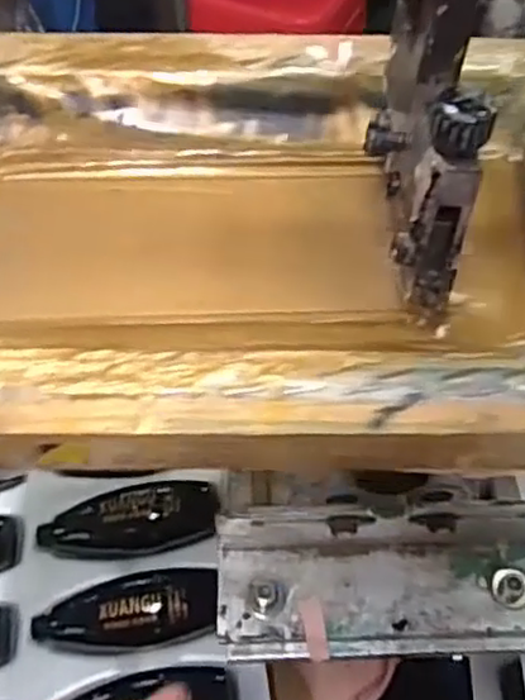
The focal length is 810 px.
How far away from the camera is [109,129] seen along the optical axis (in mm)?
280

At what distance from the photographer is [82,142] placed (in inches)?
11.08

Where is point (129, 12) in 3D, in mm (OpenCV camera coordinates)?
(-68, -172, 393)

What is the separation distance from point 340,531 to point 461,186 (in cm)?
17.1

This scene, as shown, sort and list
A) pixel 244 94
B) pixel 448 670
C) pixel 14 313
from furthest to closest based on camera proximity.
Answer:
pixel 448 670 > pixel 244 94 > pixel 14 313

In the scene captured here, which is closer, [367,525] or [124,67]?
[124,67]

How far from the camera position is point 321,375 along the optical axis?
21.0 centimetres

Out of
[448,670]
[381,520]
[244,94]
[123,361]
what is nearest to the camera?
[123,361]

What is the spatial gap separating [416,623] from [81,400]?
0.191 meters

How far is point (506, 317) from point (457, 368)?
4.3 cm

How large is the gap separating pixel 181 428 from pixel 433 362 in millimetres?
67

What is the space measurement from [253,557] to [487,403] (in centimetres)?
16.8

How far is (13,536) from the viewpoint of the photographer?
49.2cm

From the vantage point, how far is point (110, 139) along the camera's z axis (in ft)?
0.923

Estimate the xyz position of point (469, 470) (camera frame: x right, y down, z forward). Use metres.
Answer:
(0.054, 0.030, 0.213)

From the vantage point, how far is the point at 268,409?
205mm

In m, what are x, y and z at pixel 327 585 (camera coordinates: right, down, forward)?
(0.026, 0.094, 0.339)

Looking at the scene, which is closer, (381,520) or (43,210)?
(43,210)

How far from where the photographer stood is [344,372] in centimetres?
21.0

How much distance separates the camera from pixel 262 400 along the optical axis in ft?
0.675

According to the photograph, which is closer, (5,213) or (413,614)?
(5,213)

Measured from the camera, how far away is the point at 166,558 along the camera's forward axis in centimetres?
48.9

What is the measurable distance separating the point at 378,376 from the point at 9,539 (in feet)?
1.147
